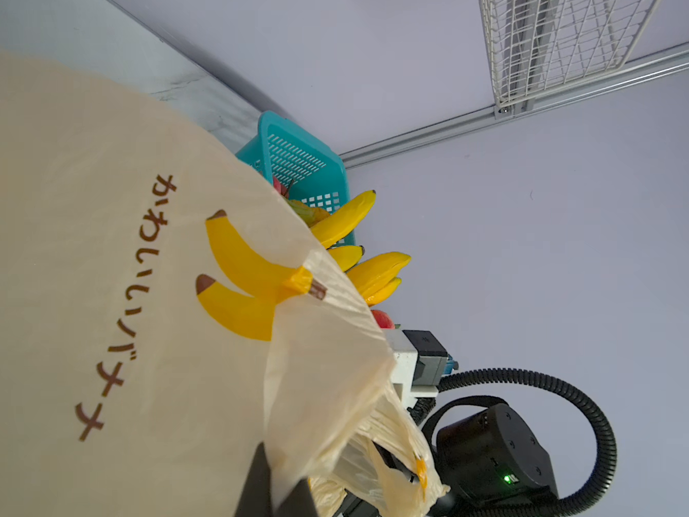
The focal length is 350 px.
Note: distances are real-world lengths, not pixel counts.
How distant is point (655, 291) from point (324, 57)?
25.74 inches

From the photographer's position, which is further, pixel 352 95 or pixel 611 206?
pixel 611 206

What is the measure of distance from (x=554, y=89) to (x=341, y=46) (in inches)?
14.61

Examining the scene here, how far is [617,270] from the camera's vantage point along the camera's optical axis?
708mm

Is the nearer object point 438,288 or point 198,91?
point 198,91

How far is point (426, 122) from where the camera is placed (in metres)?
0.78

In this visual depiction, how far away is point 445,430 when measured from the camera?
31.9 centimetres

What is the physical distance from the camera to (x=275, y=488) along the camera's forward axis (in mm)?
73

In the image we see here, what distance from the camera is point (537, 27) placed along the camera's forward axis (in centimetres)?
49.8

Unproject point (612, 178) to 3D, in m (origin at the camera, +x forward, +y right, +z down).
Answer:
(0.717, 0.458, -0.131)

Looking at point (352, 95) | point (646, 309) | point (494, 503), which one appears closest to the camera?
point (494, 503)

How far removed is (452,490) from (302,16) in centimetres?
49.3

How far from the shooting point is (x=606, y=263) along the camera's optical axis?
713 millimetres

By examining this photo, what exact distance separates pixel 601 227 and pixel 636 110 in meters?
0.19

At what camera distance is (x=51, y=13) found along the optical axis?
0.26 metres

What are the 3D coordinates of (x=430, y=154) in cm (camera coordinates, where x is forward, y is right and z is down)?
(82.1, 18.0, -21.4)

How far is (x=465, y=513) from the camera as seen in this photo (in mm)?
303

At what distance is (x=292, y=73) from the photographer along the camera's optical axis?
0.53m

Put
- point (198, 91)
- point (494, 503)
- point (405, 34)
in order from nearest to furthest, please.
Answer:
point (494, 503)
point (198, 91)
point (405, 34)

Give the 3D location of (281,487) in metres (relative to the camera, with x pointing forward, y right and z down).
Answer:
(0.073, -0.014, 0.046)

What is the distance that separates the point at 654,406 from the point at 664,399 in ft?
0.05

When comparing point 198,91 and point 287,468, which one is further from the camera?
point 198,91

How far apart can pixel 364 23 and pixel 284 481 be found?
512 millimetres
